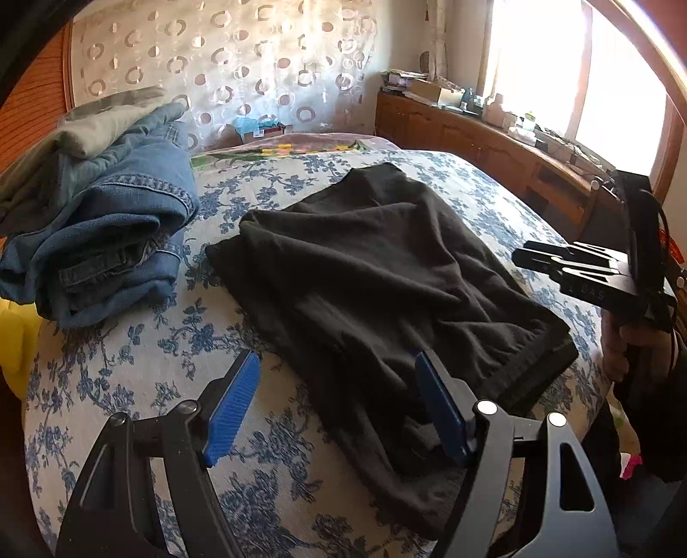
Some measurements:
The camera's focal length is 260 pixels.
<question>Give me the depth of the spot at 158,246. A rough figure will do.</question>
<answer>0.16 m, roughly.</answer>
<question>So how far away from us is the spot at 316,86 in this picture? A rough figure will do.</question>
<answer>1.55 m.</answer>
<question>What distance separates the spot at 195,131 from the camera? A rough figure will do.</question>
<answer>1.43 m from the camera.</answer>
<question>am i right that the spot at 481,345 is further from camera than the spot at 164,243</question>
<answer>No.</answer>
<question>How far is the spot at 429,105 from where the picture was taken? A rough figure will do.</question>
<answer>Its depth is about 1.38 m.</answer>
